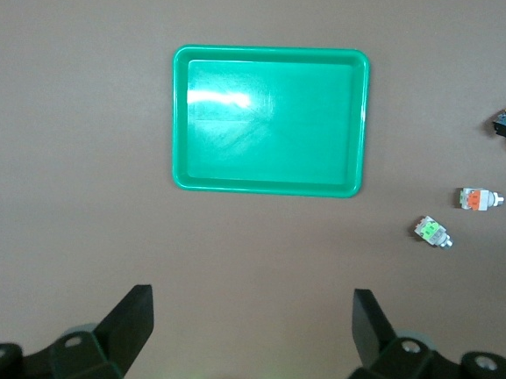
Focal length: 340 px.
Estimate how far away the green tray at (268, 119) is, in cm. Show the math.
Physical size ≈ 33.3 cm
Edges: (173, 118), (364, 123)
Size in pixels = √((364 − 173)² + (123 − 118)²) = 191 px
Distance from the camera = focal length × physical size / size in pixels = 340 × 33.3 / 191 = 59.3 cm
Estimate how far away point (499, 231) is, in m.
0.622
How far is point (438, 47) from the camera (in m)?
0.582
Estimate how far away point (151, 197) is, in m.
0.641
